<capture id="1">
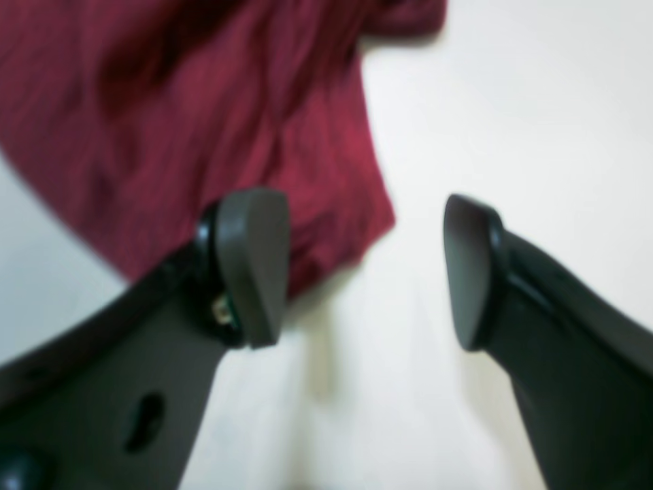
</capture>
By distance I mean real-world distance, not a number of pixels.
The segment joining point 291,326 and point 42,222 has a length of 10.8cm.
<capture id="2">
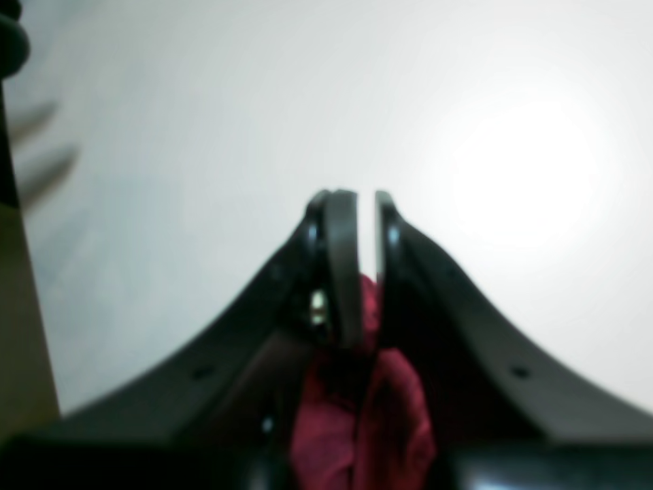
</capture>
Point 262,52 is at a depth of 22.0cm.
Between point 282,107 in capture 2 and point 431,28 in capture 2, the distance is 9.1cm.
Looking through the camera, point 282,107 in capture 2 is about 21.0cm away.
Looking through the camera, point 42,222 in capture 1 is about 16.1cm away.
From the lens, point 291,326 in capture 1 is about 15.0cm away.
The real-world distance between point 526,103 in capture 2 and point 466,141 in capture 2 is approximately 3.5cm.
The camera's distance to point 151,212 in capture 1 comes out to 15.3cm.
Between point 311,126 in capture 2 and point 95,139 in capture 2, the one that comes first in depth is point 311,126 in capture 2.
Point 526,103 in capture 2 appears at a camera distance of 17.5cm.
